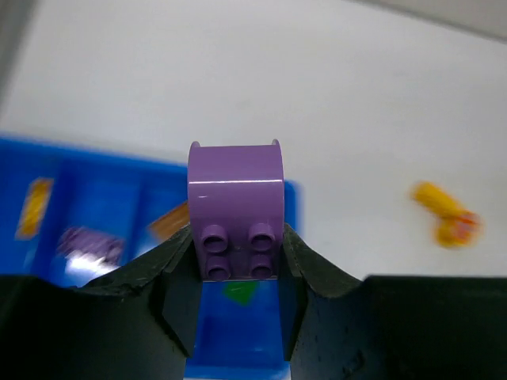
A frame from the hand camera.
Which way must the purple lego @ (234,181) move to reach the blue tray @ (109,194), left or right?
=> Left
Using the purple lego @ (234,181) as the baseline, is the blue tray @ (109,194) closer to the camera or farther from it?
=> Farther
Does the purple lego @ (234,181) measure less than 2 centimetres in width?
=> Nope
